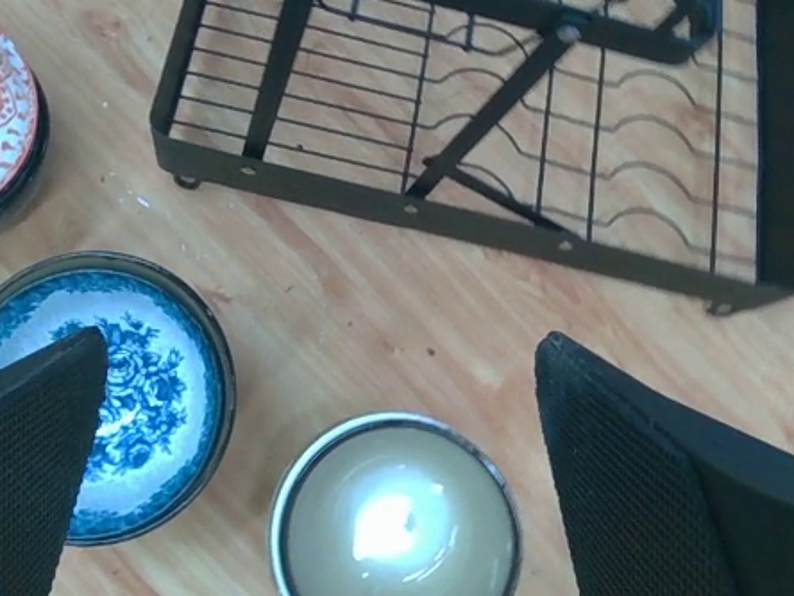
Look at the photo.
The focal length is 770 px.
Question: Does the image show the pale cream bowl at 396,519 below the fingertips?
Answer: Yes

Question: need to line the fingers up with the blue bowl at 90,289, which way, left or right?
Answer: Left

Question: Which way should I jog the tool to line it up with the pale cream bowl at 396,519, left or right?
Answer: Right

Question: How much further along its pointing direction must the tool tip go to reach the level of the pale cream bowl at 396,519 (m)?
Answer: Roughly 0.057 m

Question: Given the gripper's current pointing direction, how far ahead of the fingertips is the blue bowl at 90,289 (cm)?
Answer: Roughly 13.8 cm

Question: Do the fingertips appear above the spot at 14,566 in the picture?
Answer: Yes

